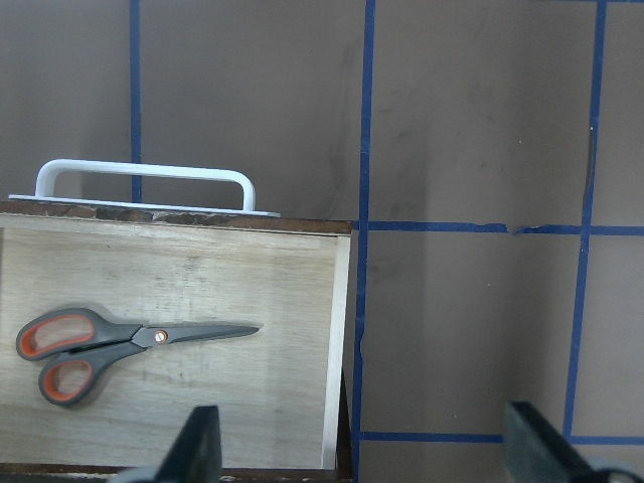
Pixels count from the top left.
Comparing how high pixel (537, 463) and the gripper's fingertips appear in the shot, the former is lower.
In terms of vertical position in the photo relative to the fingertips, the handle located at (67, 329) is further up.
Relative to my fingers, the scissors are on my left.
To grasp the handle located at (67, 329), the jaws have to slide left.
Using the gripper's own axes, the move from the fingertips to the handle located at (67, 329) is 228 mm left, 37 mm down and 228 mm forward.
